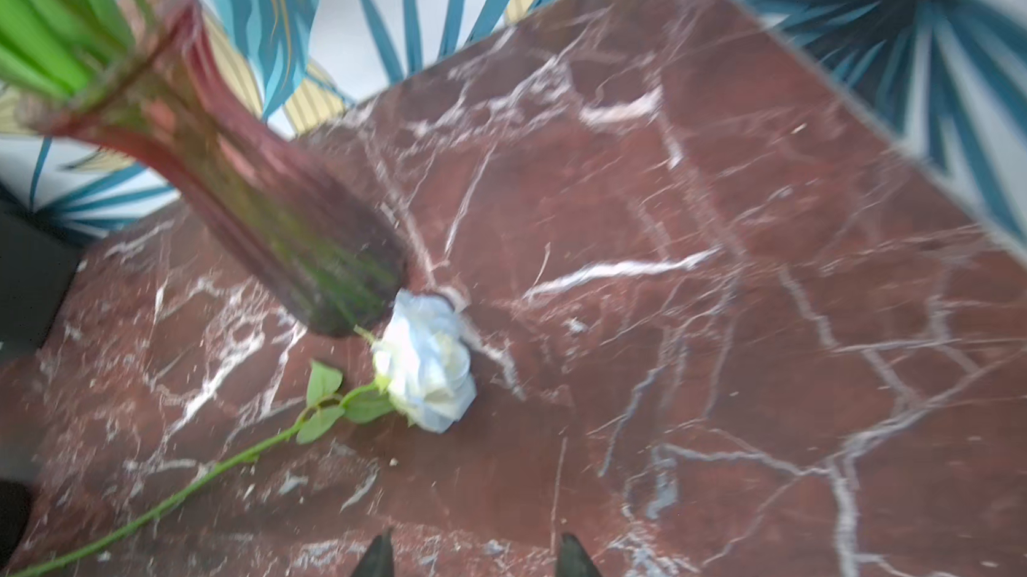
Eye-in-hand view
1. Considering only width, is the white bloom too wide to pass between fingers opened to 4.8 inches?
No.
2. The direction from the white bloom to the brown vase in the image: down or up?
up
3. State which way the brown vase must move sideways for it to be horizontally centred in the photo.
right
